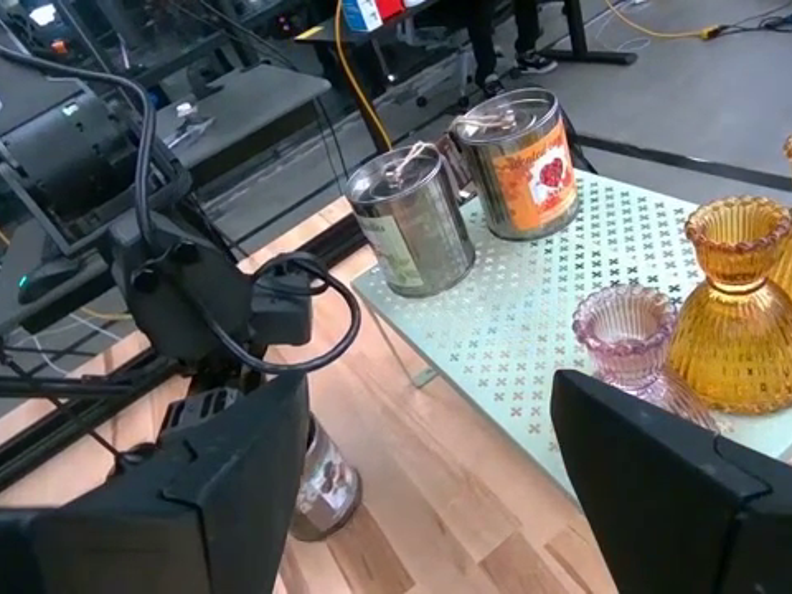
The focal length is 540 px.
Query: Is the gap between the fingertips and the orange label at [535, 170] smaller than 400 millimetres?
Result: yep
